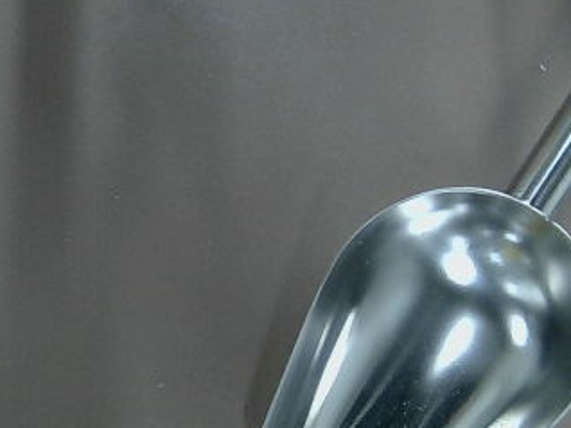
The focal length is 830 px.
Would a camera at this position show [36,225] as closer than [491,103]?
Yes

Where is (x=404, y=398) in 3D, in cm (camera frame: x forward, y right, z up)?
(30.9, 4.4, -6.8)

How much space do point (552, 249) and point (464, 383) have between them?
5.7cm

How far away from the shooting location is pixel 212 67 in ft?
1.133

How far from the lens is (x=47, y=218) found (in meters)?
0.327

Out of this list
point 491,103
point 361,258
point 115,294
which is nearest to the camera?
point 361,258

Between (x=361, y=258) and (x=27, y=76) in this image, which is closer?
(x=361, y=258)

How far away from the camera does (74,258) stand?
1.067 feet

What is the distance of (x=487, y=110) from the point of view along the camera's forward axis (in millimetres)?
356

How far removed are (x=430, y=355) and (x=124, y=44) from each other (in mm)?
173

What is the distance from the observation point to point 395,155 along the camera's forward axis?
0.348m

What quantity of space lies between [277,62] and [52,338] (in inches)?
5.72

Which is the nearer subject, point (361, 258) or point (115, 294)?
point (361, 258)

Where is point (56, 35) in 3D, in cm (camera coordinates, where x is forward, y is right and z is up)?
(34.0, -9.4, 7.4)

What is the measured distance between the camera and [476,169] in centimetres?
35.1

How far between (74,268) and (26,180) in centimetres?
4.1

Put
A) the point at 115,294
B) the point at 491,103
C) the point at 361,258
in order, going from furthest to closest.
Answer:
1. the point at 491,103
2. the point at 115,294
3. the point at 361,258

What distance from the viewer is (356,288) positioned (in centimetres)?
30.3

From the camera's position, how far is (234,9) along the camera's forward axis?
0.351 metres

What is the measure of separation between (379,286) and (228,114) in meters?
0.096

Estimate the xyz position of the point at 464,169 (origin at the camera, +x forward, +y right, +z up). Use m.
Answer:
(0.351, 0.072, 0.017)

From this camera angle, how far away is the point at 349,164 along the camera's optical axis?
1.132ft

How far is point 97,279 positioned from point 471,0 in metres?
0.193
